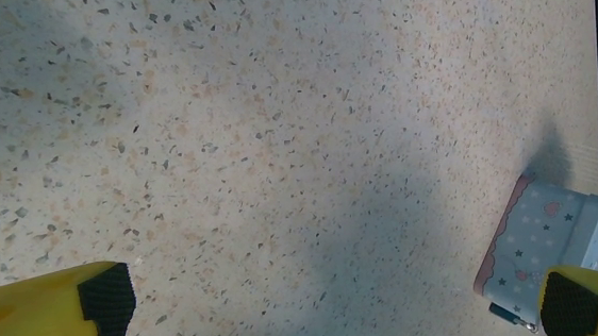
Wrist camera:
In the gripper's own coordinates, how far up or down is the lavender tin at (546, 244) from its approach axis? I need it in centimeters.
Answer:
18.2 centimeters down
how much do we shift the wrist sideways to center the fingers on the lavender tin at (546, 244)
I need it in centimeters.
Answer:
19.1 centimeters to the right
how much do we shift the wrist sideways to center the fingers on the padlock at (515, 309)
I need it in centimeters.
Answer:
16.3 centimeters to the right
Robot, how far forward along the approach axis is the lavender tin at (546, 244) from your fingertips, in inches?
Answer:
about 8.6 inches
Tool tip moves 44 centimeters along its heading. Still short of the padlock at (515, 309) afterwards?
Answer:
no
